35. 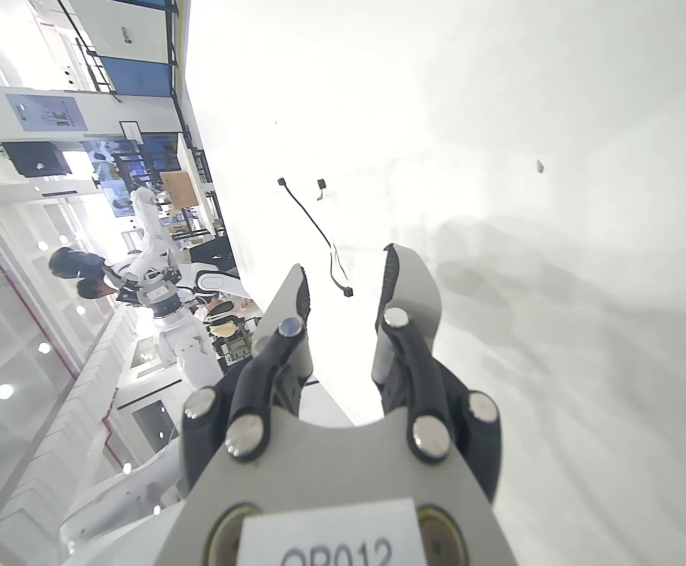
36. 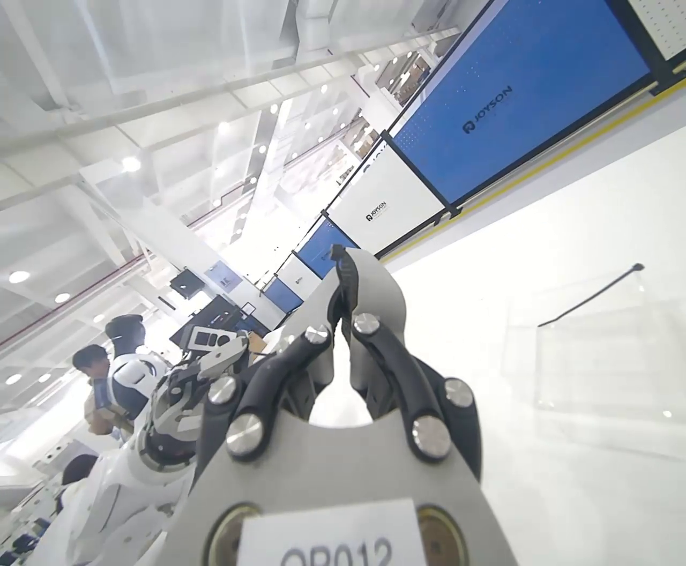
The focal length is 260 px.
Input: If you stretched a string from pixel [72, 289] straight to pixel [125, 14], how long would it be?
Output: 16.3 ft
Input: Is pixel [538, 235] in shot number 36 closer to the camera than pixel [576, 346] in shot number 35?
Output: no
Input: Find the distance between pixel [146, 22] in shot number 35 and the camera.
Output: 8.7 ft
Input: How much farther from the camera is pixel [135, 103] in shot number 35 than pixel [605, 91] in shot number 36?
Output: 7.9 ft
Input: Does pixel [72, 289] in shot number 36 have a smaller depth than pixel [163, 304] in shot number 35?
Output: no
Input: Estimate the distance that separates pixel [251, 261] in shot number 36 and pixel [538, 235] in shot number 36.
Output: 21.6 ft
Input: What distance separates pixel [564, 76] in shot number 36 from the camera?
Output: 5.0 ft
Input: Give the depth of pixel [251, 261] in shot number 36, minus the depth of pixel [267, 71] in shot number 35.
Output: 20.0 ft
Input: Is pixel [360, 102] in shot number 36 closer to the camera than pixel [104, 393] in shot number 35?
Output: no
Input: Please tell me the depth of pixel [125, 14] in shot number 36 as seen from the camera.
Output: 11.5 ft
